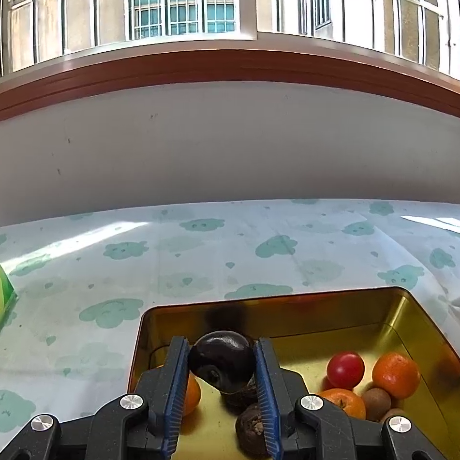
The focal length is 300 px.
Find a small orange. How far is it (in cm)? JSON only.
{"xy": [394, 374], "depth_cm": 18.3}
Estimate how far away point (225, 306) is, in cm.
23.4
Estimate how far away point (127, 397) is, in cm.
7.9
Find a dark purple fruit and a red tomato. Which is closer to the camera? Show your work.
Dark purple fruit: at (219, 358), depth ≈ 11.1 cm
Red tomato: at (346, 367), depth ≈ 20.2 cm
Depths: 11.1 < 20.2
Answer: dark purple fruit
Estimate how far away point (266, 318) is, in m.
0.245
